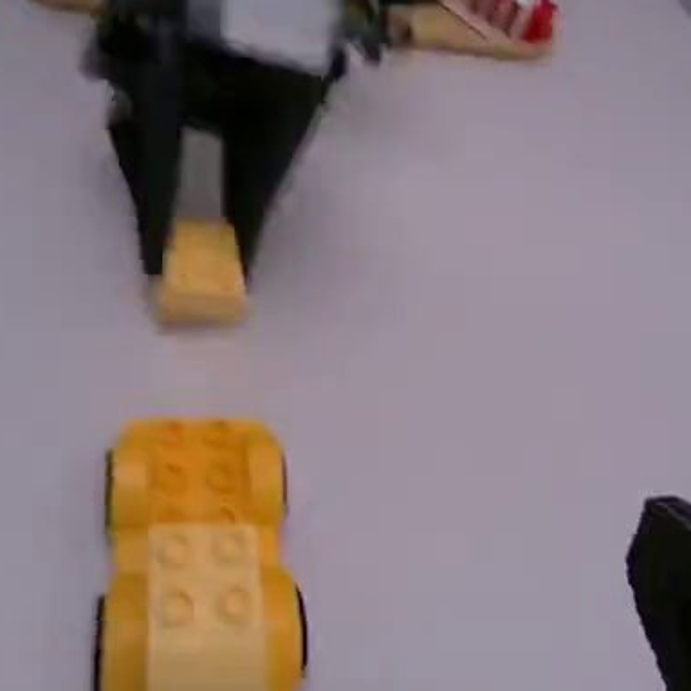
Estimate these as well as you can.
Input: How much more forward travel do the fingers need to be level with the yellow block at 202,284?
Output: 186 mm.
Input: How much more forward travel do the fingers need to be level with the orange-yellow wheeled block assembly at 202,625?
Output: 61 mm.
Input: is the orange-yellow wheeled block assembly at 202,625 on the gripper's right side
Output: No.
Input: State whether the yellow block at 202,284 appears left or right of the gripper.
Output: Left.
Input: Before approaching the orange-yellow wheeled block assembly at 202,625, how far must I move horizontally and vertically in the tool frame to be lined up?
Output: 26 mm left, 94 mm down.
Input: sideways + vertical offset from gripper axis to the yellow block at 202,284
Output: 38 mm left, 52 mm down.
